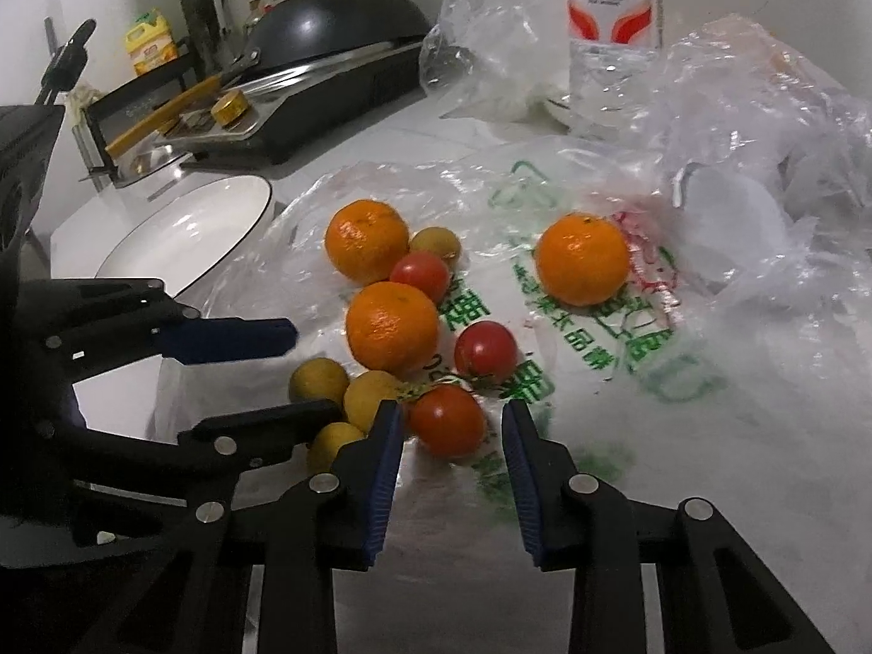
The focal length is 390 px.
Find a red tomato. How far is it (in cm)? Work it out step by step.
Pixel: (487, 349)
Endpoints: (455, 345), (517, 355)
Span in the image = √((517 - 455)² + (355 - 345)²) = 63 px
True span ≈ 2.4 cm
Depth = focal length × true span / span in the image = 390 × 2.4 / 63 = 14.9 cm
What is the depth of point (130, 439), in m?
0.077
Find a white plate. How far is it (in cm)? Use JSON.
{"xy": [181, 246], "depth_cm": 26.9}
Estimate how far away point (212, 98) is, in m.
0.398
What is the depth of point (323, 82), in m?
0.337
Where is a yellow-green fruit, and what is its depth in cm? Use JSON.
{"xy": [318, 463], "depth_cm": 12.4}
